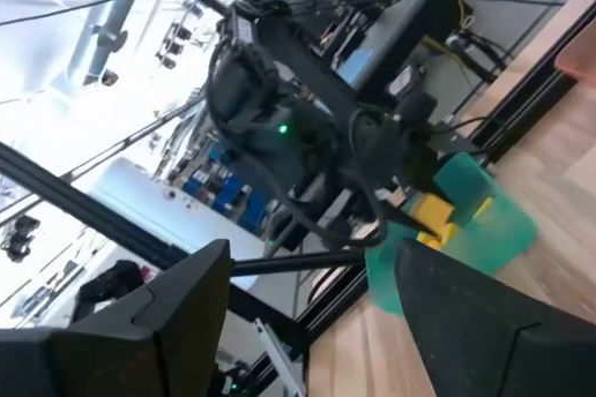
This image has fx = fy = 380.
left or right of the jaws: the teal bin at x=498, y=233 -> Right.
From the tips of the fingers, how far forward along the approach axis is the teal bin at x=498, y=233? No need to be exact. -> Approx. 9in.
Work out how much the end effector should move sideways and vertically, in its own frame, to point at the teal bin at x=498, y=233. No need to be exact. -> 8in right, then 5in down.
